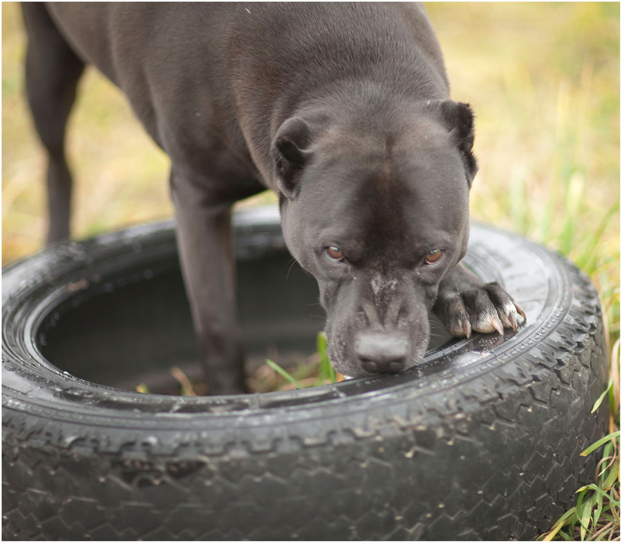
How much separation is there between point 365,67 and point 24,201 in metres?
4.33

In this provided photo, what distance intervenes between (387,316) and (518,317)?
1.77 feet

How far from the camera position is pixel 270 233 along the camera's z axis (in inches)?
149

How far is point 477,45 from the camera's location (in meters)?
8.36

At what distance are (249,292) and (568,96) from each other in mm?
3750

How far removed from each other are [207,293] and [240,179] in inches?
19.8

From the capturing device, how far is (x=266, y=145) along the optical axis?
8.42 ft

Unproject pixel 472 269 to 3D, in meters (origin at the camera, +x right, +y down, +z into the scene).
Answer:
(0.66, -0.01, 2.97)

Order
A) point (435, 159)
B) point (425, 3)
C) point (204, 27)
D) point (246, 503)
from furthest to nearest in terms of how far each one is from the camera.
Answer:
point (425, 3) > point (204, 27) > point (435, 159) > point (246, 503)

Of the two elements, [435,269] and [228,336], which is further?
[228,336]

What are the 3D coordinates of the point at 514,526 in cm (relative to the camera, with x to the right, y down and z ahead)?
(58, 73, 207)

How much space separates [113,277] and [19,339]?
86 centimetres

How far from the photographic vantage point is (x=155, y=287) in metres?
3.66

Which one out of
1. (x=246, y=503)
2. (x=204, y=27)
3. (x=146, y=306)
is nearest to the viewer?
(x=246, y=503)

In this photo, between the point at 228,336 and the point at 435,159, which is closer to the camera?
the point at 435,159

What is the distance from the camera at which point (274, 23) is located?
2.53 m

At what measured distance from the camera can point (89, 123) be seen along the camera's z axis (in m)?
7.21

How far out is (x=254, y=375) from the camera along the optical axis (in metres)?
4.01

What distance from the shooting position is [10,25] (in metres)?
8.18

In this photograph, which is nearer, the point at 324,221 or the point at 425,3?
the point at 324,221

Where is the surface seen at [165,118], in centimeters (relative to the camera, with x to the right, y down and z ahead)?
(-57, -59, 282)

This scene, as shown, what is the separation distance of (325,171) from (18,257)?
3.54m

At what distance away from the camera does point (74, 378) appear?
2262 millimetres
